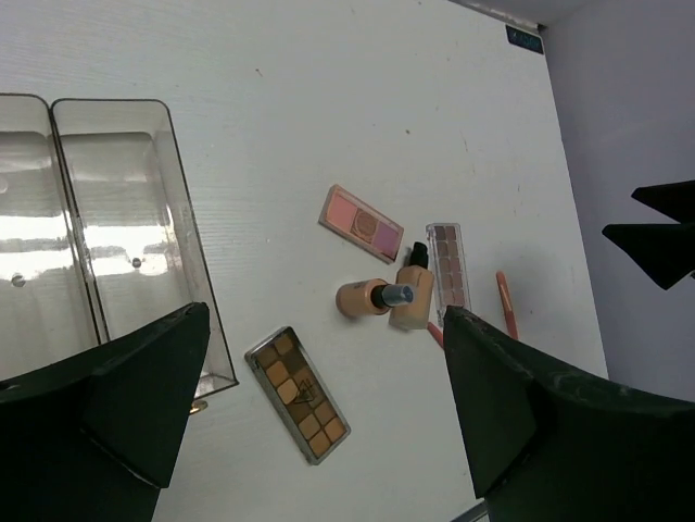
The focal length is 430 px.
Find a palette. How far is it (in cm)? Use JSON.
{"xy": [349, 216], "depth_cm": 47.5}
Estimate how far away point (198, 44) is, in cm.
40.9
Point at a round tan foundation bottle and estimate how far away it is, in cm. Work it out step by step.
Position in the image: (363, 298)
Opposite edges: (373, 280), (376, 314)
Apparent size = sqrt((376 - 373)^2 + (314 - 280)^2) = 34 px
Actual size: about 3.4 cm
Distance = focal length * actual size / apparent size = 430 * 3.4 / 34 = 43.0 cm
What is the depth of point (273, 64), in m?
0.452
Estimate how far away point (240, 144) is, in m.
0.420
